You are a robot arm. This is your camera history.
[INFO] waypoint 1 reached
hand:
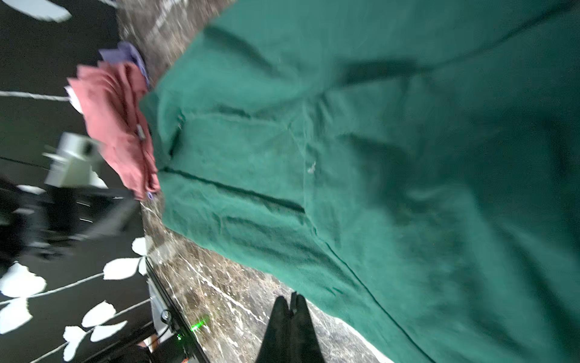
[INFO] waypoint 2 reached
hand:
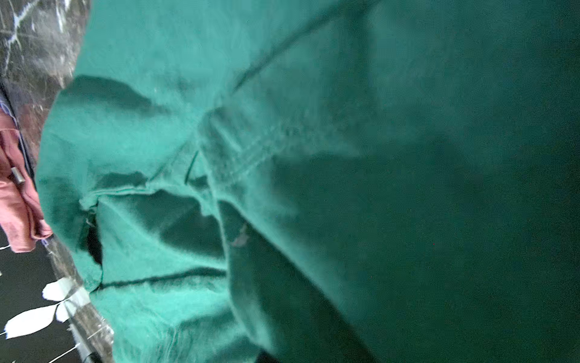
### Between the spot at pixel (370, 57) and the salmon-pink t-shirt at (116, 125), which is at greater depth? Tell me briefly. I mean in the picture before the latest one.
The salmon-pink t-shirt at (116, 125) is further.

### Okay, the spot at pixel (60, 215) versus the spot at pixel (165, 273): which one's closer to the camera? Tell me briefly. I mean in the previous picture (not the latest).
The spot at pixel (60, 215), it seems.

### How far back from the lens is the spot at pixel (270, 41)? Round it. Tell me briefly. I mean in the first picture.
I'd say 0.18 m.

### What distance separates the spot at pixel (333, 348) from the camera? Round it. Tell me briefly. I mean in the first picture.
Its depth is about 0.20 m.

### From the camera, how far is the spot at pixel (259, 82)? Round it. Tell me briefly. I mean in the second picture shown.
I'd say 0.08 m.

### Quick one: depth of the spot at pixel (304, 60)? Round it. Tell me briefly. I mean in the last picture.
Estimated at 0.07 m.

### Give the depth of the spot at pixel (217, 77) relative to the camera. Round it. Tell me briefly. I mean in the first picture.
Maybe 0.21 m.

